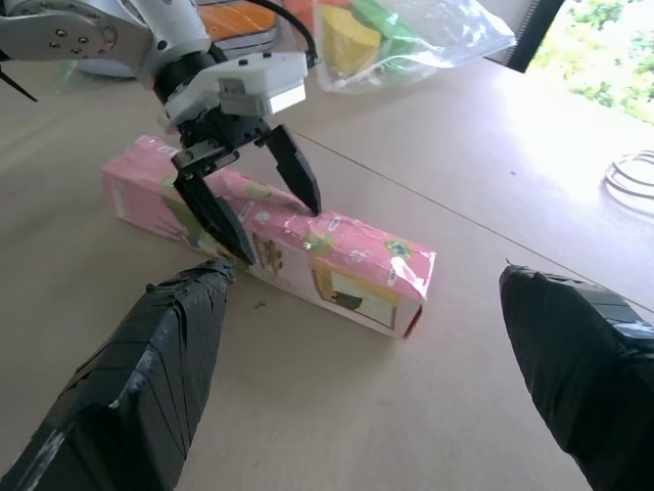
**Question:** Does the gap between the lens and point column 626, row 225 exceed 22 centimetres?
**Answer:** yep

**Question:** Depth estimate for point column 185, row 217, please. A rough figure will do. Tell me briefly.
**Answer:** 31 centimetres or so.

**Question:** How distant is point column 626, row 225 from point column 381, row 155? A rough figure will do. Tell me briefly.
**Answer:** 28 centimetres or so.

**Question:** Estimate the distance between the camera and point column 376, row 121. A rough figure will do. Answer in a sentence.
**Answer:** It's 50 centimetres away.

